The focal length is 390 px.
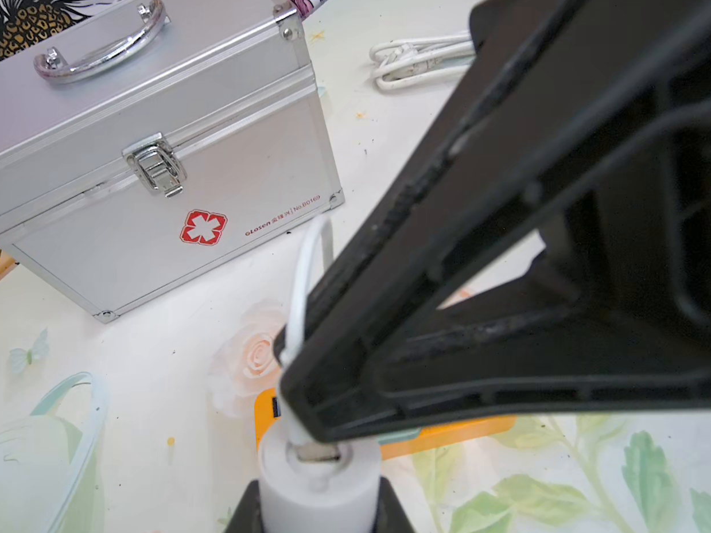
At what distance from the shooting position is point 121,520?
0.810 feet

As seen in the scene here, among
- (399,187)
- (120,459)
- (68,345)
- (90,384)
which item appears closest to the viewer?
(399,187)

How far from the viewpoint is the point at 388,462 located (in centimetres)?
24.2

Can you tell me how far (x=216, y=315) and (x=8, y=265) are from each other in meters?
0.33

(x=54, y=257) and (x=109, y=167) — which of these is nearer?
(x=109, y=167)

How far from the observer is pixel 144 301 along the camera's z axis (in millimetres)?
343

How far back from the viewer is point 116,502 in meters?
0.25

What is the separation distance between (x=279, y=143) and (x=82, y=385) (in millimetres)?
257

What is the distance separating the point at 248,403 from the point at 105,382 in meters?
0.14

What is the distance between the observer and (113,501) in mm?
255

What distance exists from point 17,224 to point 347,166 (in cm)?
28.0

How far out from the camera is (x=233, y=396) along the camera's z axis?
0.28m

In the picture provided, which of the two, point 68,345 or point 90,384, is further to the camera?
point 68,345

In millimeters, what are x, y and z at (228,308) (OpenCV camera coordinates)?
(-113, 35, 330)

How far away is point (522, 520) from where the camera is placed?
21.7 cm

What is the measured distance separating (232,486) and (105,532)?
0.309ft

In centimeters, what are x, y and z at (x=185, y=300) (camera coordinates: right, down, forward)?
(-15.8, 3.0, 34.2)

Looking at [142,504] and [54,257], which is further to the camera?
[54,257]

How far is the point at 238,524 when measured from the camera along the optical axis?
0.228ft

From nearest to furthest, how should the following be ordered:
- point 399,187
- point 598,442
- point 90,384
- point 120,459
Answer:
point 399,187, point 598,442, point 120,459, point 90,384

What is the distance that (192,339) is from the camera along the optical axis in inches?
12.51

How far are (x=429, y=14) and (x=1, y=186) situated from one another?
52.0 centimetres

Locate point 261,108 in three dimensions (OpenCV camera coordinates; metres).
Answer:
(-0.068, -0.104, 0.274)
